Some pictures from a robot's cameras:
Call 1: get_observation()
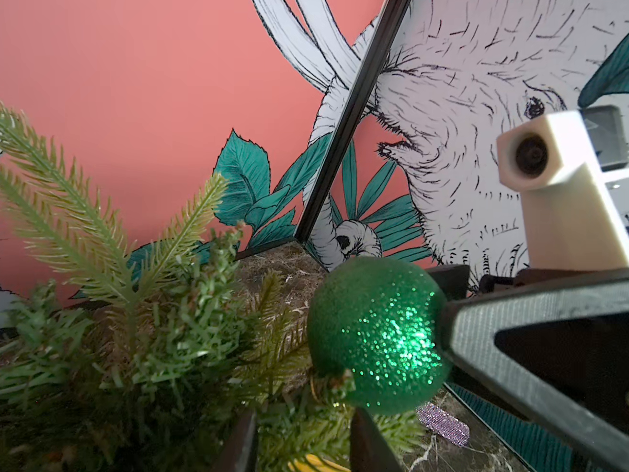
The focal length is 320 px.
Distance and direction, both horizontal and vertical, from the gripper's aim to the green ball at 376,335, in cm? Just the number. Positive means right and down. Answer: 2.4, -1.6
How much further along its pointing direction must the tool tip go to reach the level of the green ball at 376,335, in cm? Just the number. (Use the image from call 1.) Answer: 1.8
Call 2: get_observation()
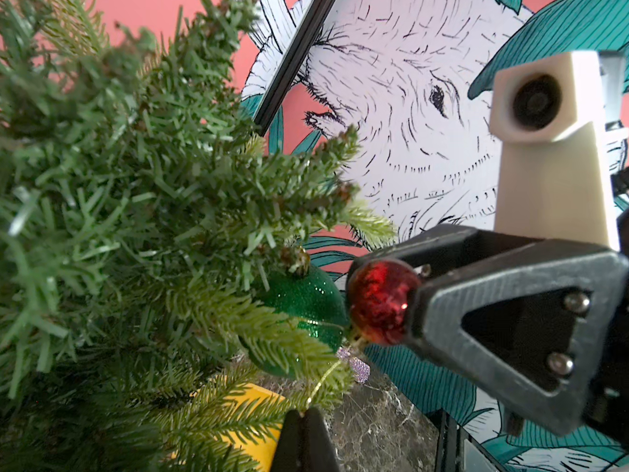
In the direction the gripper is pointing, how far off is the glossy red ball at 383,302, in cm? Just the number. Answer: 2.1
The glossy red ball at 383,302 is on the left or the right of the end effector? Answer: right
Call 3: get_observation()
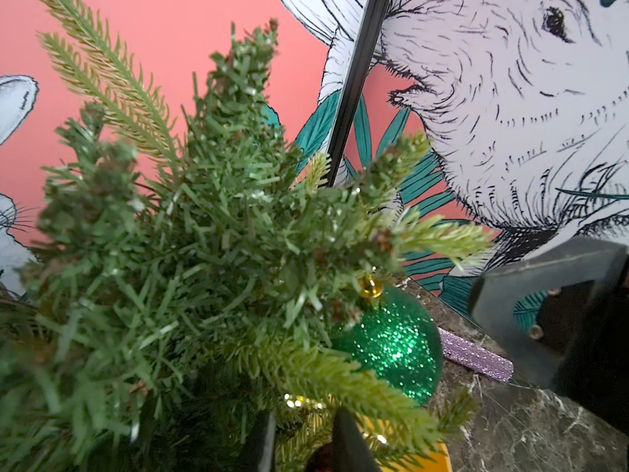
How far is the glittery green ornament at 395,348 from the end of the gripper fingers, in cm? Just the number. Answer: 5.6
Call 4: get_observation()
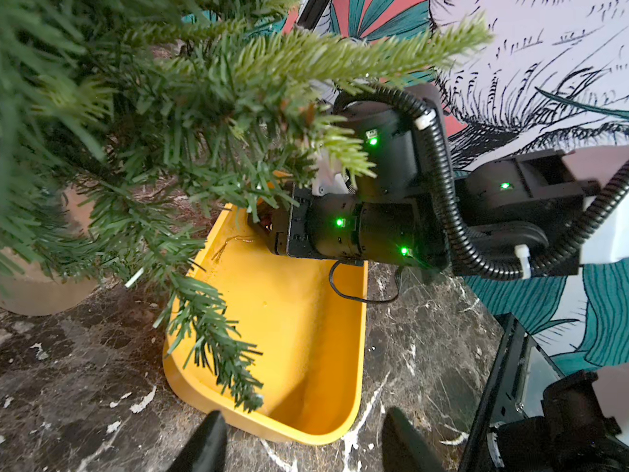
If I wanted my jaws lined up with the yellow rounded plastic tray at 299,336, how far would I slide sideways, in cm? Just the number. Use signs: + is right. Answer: -0.4
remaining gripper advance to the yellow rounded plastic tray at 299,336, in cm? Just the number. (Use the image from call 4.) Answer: 20.0
